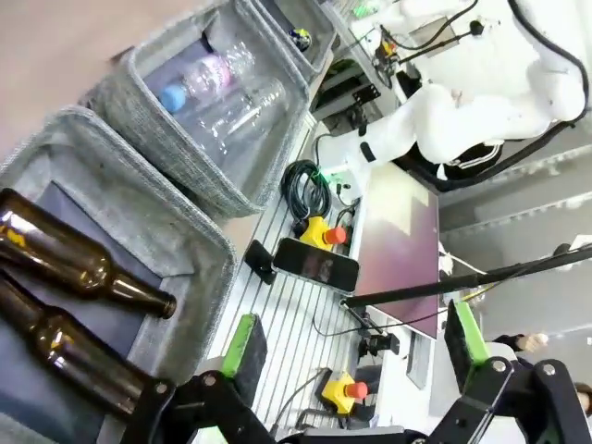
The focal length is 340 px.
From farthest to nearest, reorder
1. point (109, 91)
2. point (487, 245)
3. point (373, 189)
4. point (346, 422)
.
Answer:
point (487, 245) > point (373, 189) > point (346, 422) > point (109, 91)

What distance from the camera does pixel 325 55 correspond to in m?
0.62

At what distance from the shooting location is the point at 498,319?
2.19 meters

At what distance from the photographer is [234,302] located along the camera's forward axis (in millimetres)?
587

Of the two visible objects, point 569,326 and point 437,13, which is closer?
point 437,13

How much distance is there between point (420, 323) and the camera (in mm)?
881

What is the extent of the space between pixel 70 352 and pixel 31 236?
9.5cm

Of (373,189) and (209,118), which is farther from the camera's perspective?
(373,189)

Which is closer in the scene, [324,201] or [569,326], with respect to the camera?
[324,201]

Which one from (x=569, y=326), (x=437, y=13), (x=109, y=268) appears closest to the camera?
(x=109, y=268)

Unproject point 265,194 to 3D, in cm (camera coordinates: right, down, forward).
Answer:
(-3.6, -3.8, 38.9)

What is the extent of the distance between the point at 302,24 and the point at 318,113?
129.3 cm

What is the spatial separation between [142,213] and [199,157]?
0.08 meters

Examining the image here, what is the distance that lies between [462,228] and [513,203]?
59.0 centimetres

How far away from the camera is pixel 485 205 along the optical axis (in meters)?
2.99

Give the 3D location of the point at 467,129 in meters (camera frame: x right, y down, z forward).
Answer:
(0.383, -0.217, 0.662)

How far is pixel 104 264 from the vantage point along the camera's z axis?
0.795 feet

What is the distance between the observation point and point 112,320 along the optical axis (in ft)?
0.92

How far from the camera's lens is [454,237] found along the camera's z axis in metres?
3.08

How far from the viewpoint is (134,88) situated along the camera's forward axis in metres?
0.26

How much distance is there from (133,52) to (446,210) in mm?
3486

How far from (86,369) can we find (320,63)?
2.022ft

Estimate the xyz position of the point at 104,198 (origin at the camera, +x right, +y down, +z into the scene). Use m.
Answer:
(-0.190, -0.028, 0.294)
